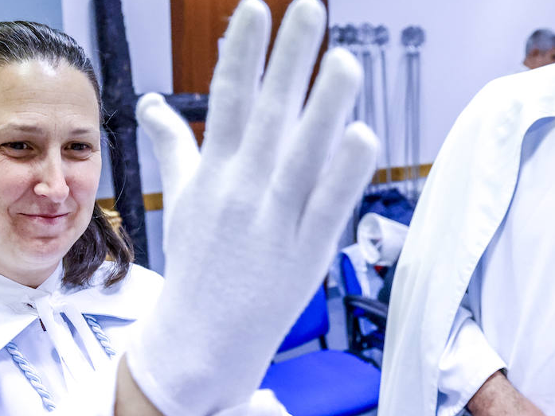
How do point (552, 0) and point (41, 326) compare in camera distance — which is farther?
point (552, 0)

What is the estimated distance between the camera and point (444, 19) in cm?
556

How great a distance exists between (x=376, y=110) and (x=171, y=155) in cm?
489

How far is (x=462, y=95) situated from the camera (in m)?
5.74

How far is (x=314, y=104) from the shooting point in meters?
0.58

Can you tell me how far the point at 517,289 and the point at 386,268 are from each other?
2.53 m

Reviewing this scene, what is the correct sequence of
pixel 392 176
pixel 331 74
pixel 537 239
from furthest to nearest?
pixel 392 176, pixel 537 239, pixel 331 74

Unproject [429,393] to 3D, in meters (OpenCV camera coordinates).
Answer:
(0.31, 0.38, 1.38)

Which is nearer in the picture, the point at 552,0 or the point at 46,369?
the point at 46,369

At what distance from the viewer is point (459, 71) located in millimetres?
5704

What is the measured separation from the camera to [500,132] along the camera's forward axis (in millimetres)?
1427

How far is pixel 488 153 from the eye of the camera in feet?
4.67

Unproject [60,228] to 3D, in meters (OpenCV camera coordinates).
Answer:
(-0.30, 0.03, 0.93)

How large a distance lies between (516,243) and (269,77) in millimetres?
953

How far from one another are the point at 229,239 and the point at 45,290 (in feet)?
1.72

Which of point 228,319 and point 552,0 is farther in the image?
point 552,0

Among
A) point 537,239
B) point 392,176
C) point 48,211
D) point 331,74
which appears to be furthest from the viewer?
point 392,176

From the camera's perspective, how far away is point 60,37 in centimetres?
103

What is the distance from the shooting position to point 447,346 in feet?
4.52

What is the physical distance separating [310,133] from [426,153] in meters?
5.28

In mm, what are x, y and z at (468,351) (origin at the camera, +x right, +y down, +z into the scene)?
(381, 287, 1357)

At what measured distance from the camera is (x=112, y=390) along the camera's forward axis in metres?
0.68

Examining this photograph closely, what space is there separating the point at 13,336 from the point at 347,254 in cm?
270
